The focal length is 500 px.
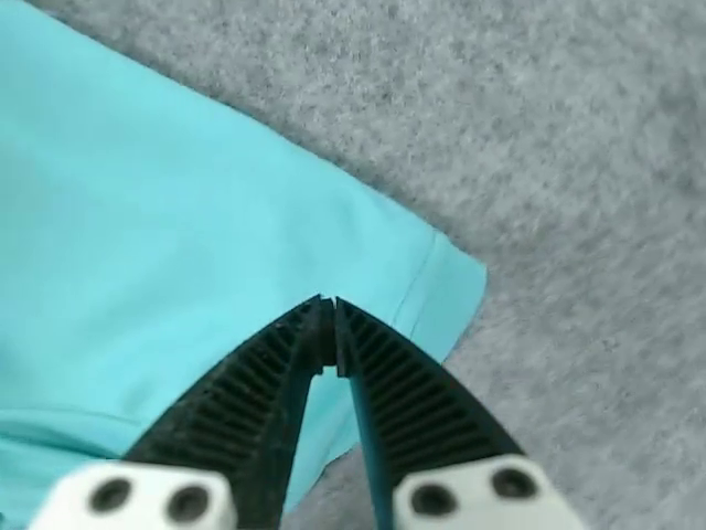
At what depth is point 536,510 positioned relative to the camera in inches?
2.81

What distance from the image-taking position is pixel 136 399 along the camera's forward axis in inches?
8.15

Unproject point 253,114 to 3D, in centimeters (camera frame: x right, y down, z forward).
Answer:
(-3.2, -4.9, 17.4)

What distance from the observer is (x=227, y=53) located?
16.7 centimetres

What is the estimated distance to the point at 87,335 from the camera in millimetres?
196

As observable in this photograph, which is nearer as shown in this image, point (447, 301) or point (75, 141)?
point (75, 141)

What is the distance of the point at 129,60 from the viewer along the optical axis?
0.17 m

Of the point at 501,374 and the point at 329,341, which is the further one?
the point at 501,374

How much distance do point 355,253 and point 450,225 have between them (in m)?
0.04

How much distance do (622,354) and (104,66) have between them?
0.23m

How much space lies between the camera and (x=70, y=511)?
7.1 cm

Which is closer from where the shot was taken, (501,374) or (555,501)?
(555,501)

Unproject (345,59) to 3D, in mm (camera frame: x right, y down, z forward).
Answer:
(0, -67, 170)

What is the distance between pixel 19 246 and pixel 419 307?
0.15 meters

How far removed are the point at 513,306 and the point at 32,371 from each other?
19.5 centimetres

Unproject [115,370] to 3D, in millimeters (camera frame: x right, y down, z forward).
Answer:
(-93, 45, 202)

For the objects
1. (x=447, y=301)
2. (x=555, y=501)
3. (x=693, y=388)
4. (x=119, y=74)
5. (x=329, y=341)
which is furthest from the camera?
(x=693, y=388)

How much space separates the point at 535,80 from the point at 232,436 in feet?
0.51

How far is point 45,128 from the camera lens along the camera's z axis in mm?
171

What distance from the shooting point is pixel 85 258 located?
0.19 meters

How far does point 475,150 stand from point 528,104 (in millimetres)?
24

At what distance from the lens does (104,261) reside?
7.34 inches

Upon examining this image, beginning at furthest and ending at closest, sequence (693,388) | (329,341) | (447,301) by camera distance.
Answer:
(693,388)
(447,301)
(329,341)
